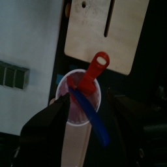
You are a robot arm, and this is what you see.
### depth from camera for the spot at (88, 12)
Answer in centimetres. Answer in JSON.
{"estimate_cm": 20.7}

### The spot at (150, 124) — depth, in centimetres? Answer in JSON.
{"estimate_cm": 7.2}

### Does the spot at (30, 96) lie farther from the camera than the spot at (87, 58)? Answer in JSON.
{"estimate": true}

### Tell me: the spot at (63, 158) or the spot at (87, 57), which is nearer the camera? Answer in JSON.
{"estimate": "spot at (87, 57)"}

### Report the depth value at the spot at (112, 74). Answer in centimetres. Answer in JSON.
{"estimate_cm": 35.4}

